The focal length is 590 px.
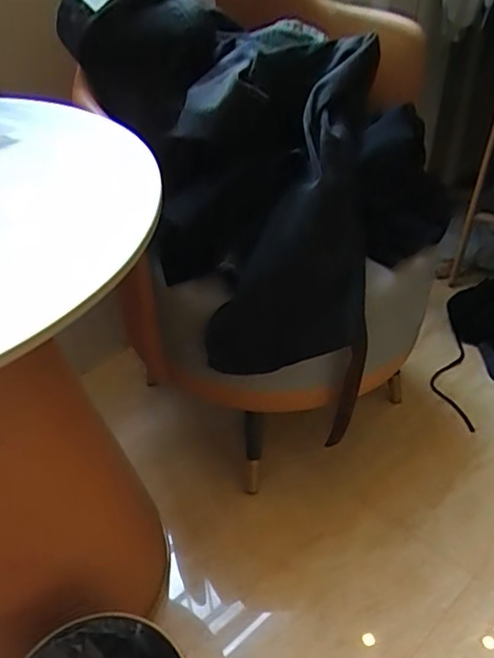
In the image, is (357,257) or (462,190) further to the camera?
(462,190)

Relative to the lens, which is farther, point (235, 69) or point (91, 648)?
point (235, 69)

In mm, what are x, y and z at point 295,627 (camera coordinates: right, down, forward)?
(78, 478, 906)

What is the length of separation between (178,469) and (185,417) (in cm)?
12.4

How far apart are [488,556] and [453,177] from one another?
1.230 m

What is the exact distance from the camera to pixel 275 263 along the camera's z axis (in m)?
0.801

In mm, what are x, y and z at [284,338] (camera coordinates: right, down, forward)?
(52, 15, 830)

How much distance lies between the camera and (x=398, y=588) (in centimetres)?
95.9

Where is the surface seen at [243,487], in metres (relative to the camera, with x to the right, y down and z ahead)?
(-0.006, 0.298, 1.091)

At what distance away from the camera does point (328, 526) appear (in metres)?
1.044

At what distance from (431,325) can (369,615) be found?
2.596 feet

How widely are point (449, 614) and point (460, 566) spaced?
9.1cm

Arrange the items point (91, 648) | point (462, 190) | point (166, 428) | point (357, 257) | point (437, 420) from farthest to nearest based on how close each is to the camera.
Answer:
point (462, 190) → point (437, 420) → point (166, 428) → point (357, 257) → point (91, 648)

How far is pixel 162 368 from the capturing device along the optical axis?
999 mm

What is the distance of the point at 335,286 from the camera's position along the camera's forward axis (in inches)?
31.09

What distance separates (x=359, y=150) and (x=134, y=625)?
0.709m

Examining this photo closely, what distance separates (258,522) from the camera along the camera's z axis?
1058 mm

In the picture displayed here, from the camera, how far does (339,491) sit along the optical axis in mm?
1099

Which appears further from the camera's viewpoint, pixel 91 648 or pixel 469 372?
pixel 469 372

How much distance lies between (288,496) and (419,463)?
0.276 meters

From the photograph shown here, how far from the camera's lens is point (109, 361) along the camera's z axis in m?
1.432

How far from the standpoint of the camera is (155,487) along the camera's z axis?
1.153 m

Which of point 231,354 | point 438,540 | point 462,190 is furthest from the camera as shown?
point 462,190
